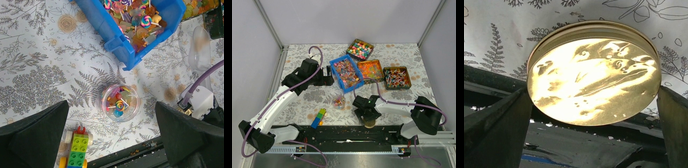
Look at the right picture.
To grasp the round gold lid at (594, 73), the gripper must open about 0.074 m.
